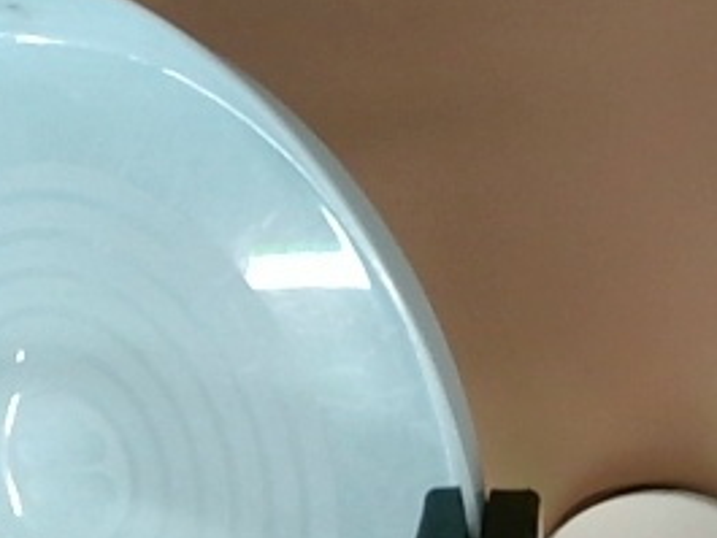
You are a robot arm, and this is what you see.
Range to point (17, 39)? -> 18.9 centimetres.
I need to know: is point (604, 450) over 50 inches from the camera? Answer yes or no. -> No.
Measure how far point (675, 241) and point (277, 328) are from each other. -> 40.7 centimetres.
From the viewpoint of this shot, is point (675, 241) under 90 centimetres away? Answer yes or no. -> Yes.
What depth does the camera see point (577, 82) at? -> 51.0 centimetres.
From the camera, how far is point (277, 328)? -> 18.7 centimetres.
